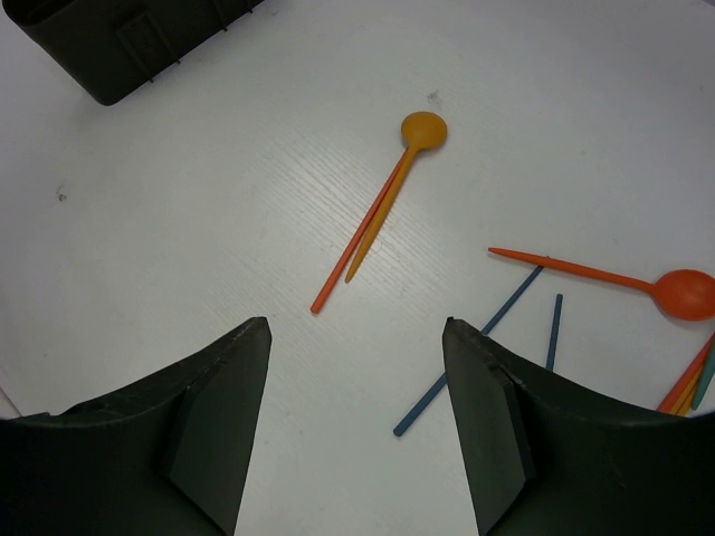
<question>To back away from the orange spoon at (x=684, y=293), should the gripper move toward the left or right side of the image?</question>
<answer>left</answer>
<question>Suppose the orange stick at (x=349, y=251) is dragged straight away from the orange spoon at (x=684, y=293). Which way does it move in the camera's view, right or left?</question>
<answer>left</answer>
